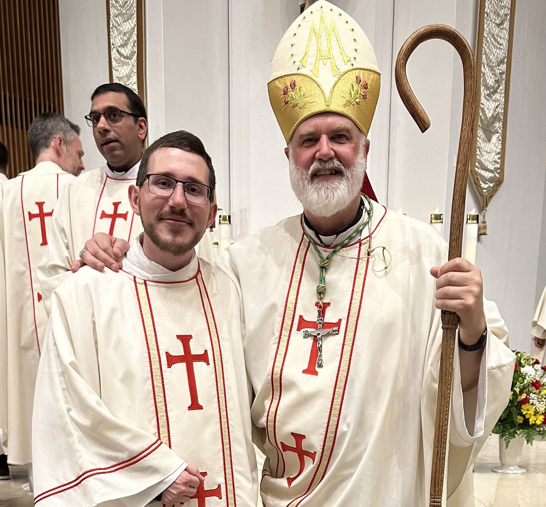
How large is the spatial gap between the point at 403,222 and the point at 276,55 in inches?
33.6

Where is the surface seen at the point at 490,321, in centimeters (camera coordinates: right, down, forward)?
(74, 23, 198)

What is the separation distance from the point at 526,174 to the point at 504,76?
113 cm

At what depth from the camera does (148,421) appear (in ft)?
6.23

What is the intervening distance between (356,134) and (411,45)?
0.47m

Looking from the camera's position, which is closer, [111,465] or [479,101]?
[111,465]

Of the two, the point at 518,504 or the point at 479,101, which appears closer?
the point at 518,504

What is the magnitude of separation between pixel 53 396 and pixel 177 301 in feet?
1.65

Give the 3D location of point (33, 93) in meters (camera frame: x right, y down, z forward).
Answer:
(-3.15, -2.11, 7.68)

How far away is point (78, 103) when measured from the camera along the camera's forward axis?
7648mm

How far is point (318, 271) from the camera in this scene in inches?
85.7

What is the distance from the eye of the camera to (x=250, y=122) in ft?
18.5

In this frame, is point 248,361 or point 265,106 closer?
point 248,361

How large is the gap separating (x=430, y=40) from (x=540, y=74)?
182 cm

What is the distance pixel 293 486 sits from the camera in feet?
6.59

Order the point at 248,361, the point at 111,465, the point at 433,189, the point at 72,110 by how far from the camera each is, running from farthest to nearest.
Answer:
the point at 72,110 > the point at 433,189 > the point at 248,361 > the point at 111,465

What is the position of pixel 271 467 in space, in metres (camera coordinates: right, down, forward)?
(-0.01, 0.78, 2.14)

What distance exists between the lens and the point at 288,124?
2242 mm

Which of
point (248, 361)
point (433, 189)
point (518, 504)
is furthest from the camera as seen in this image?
point (433, 189)

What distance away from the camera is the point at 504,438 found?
4320 millimetres

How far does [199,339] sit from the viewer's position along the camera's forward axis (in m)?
2.03

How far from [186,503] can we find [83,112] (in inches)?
263

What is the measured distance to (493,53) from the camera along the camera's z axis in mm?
5160
